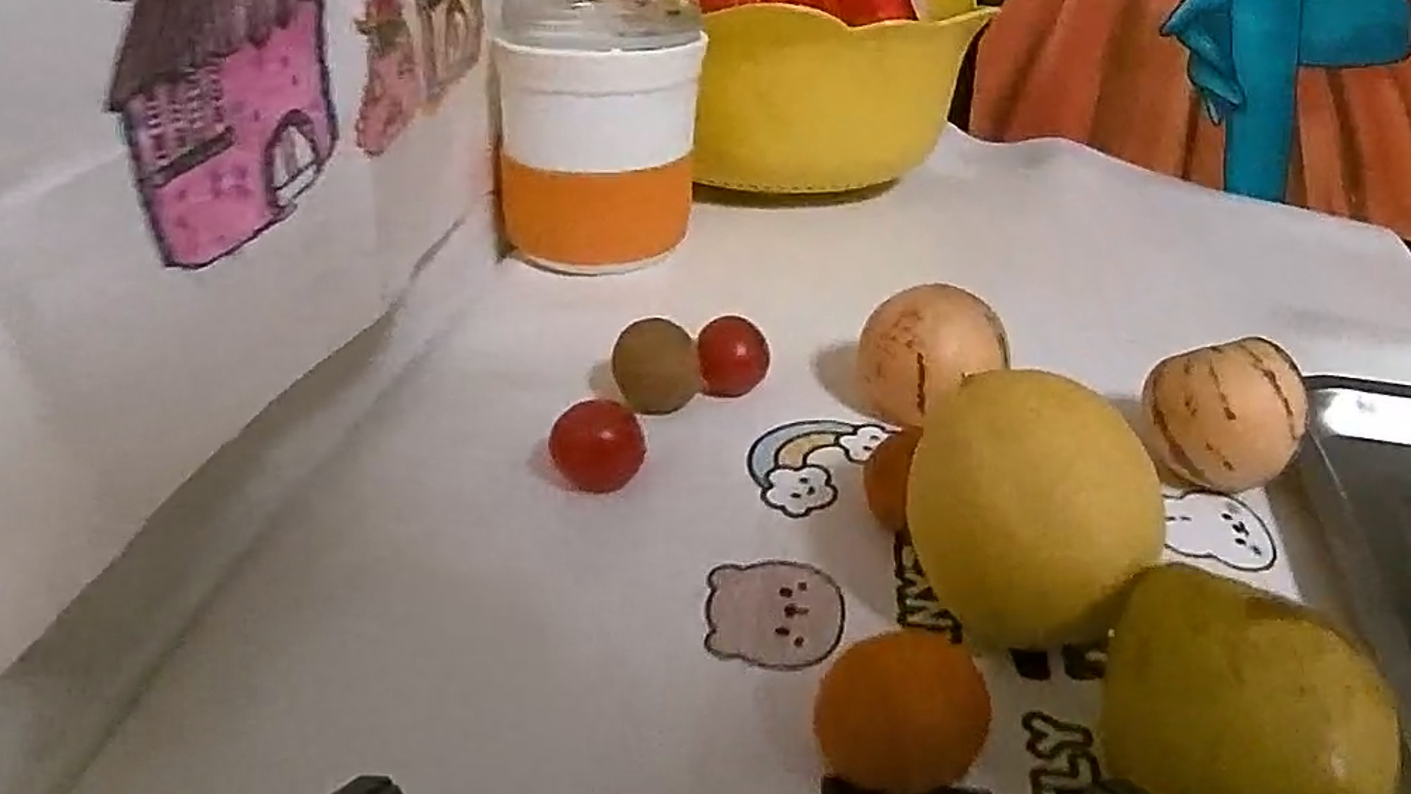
- the white-and-orange jar near [595, 70] distance to camera: 35.4 cm.
- the round fruit near [1032, 515] grasp width: 5.5 cm.
- the round fruit near [1032, 515] observed depth: 20.3 cm.
